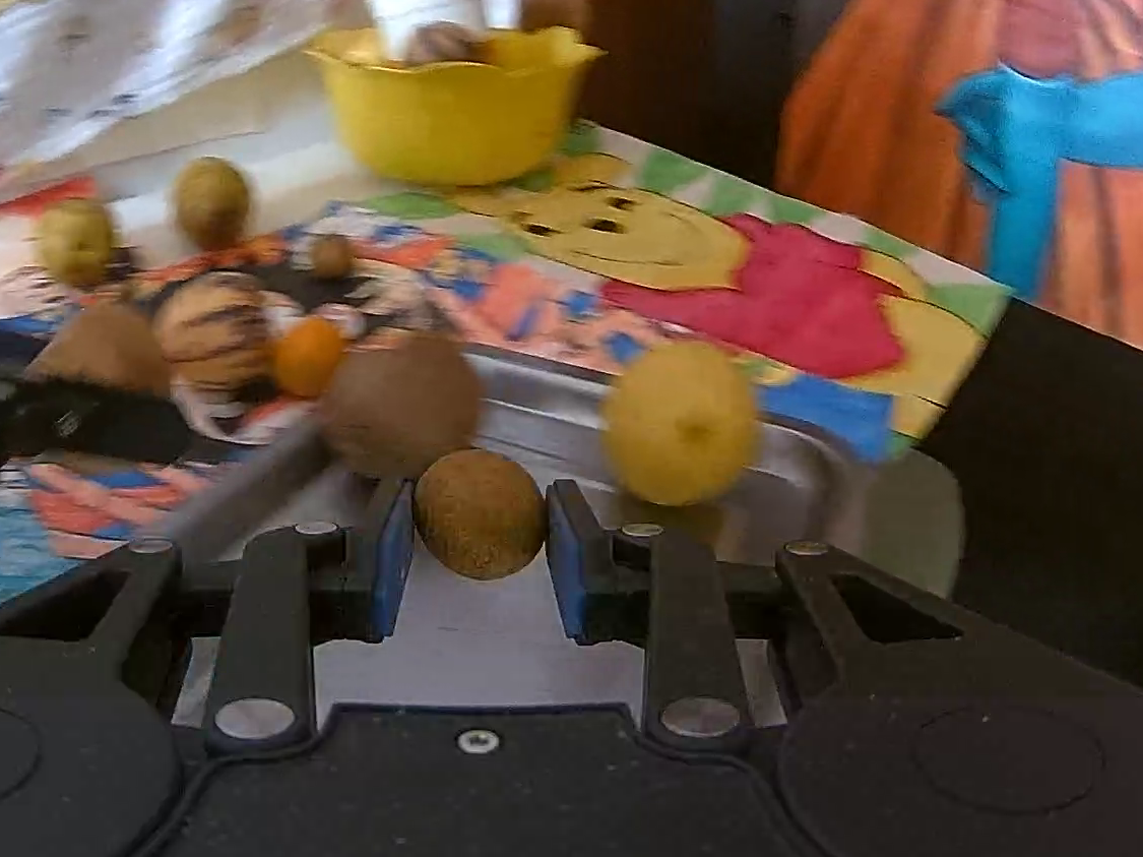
Tell me the distance from the viewpoint to the small brown fruit. A rough figure will do. 132 mm
For my lab report, what is the width of the small brown fruit? A rough figure will do. 25 mm
